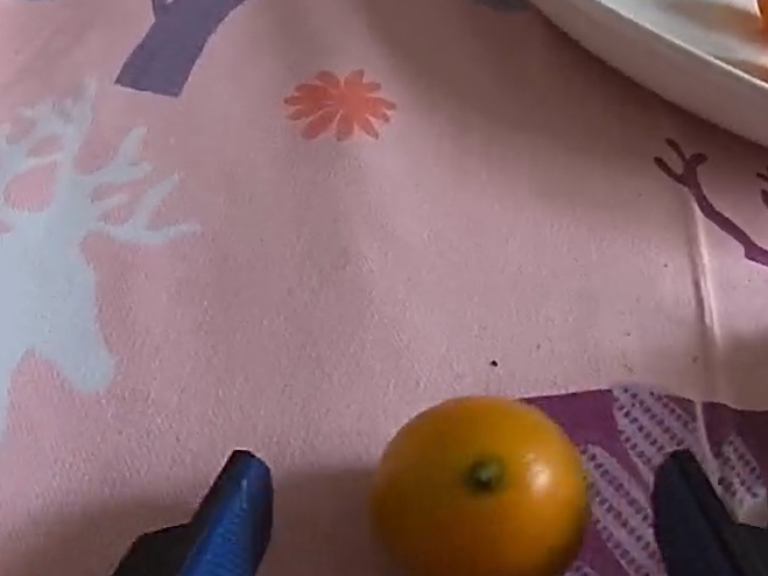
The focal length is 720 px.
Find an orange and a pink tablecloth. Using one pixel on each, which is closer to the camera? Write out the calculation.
Orange: at (480, 501), depth ≈ 10.4 cm
Pink tablecloth: at (4, 217), depth ≈ 15.5 cm
Compare the depths: 10.4 < 15.5
Closer: orange
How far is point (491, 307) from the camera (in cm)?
16.7
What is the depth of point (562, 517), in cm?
10.8
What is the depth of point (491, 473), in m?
0.106
